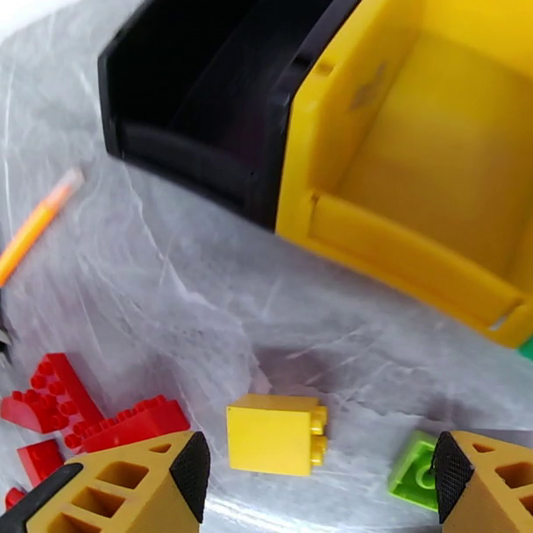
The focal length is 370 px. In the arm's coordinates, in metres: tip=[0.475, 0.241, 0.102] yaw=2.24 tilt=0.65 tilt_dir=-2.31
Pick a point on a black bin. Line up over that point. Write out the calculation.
Black bin: at (202, 76)
Where the gripper would land: (347, 394)
Gap right in the image ≈ -0.089 m
Gap up in the image ≈ 0.195 m
Image right, in the arm's axes = (cos(yaw), sin(yaw)) = (cos(2.24), sin(2.24)) = (-0.620, 0.784)
Image up, in the arm's axes = (-sin(yaw), cos(yaw)) = (-0.784, -0.620)
Move = gap right × image right + gap up × image up = -0.089 × (-0.620, 0.784) + 0.195 × (-0.784, -0.620) = (-0.098, -0.191) m
Goal = tip + move = (0.475, 0.241) + (-0.098, -0.191) = (0.377, 0.050) m
Length of the move = √((-0.098)² + (-0.191)²) = 0.215 m
Lined up before the move (within 0.02 m)? 0.215 ≥ 0.02, so no
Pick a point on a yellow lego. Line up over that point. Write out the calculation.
Yellow lego: at (275, 431)
Where the gripper would land: (347, 394)
Gap right in the image ≈ -0.029 m
Gap up in the image ≈ -0.012 m
Image right, in the arm's axes = (cos(yaw), sin(yaw)) = (cos(2.24), sin(2.24)) = (-0.620, 0.784)
Image up, in the arm's axes = (-sin(yaw), cos(yaw)) = (-0.784, -0.620)
Move = gap right × image right + gap up × image up = -0.029 × (-0.620, 0.784) + (-0.012) × (-0.784, -0.620) = (0.027, -0.015) m
Goal = tip + move = (0.475, 0.241) + (0.027, -0.015) = (0.502, 0.226) m
Length of the move = √(0.027² + (-0.015)²) = 0.031 m
Lined up before the move (within 0.02 m)? 0.031 ≥ 0.02, so no
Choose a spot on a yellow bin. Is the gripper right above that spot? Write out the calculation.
Yellow bin: at (453, 148)
Where the gripper would land: (347, 394)
Gap right in the image ≈ 0.063 m
Gap up in the image ≈ 0.128 m
Image right, in the arm's axes = (cos(yaw), sin(yaw)) = (cos(2.24), sin(2.24)) = (-0.620, 0.784)
Image up, in the arm's axes = (-sin(yaw), cos(yaw)) = (-0.784, -0.620)
Move = gap right × image right + gap up × image up = 0.063 × (-0.620, 0.784) + 0.128 × (-0.784, -0.620) = (-0.139, -0.030) m
Goal = tip + move = (0.475, 0.241) + (-0.139, -0.030) = (0.336, 0.211) m
Length of the move = √((-0.139)² + (-0.030)²) = 0.142 m
Lined up (within 0.02 m)? 0.142 ≥ 0.02, so no
